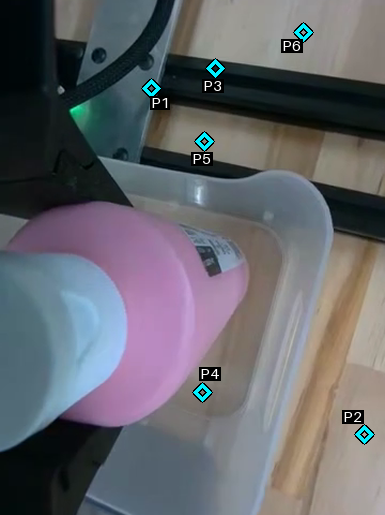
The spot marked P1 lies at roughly 196 mm from the camera.
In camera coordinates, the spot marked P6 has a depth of 208 mm.
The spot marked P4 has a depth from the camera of 208 mm.
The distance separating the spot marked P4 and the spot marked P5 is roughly 152 mm.
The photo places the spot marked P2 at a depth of 187 mm.
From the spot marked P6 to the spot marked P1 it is 98 mm.
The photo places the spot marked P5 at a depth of 216 mm.
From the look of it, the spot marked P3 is 201 mm from the camera.
